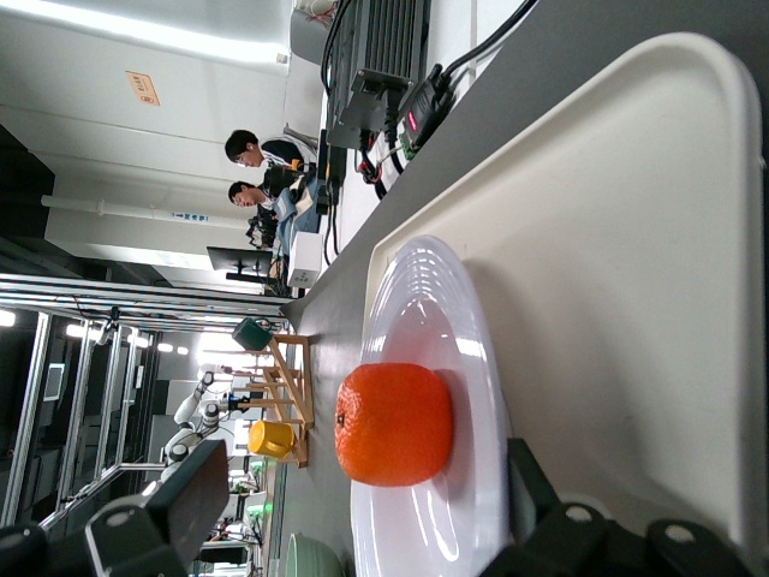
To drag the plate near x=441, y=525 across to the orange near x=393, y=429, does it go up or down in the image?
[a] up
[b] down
[a] up
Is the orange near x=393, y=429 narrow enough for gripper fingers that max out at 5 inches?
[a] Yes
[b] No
[a] Yes
